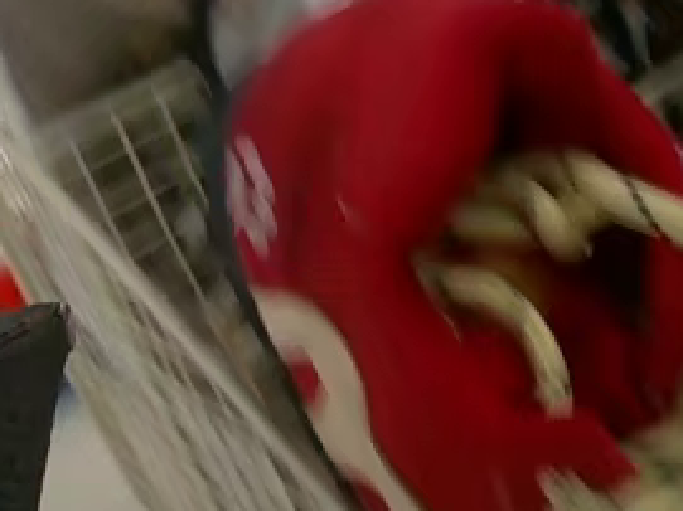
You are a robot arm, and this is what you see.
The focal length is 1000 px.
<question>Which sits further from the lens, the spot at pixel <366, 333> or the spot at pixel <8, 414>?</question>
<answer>The spot at pixel <366, 333></answer>
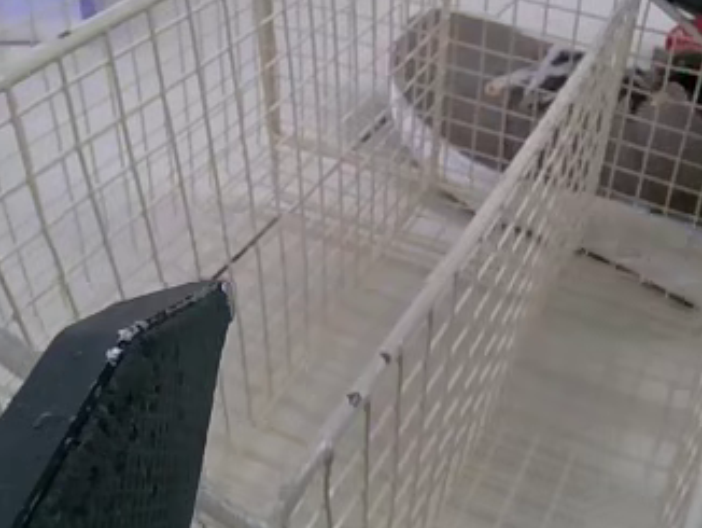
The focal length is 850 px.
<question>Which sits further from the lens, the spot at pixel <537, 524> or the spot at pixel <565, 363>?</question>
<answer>The spot at pixel <565, 363></answer>
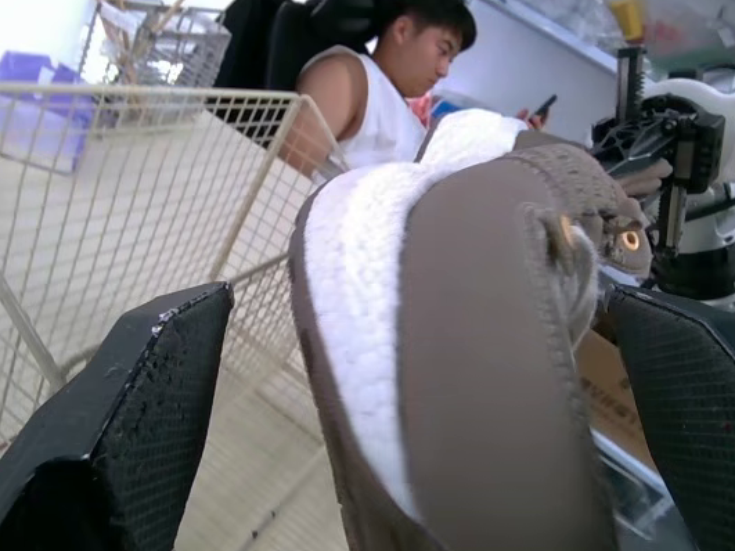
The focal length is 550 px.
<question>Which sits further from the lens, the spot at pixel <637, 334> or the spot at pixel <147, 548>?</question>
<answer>The spot at pixel <637, 334></answer>
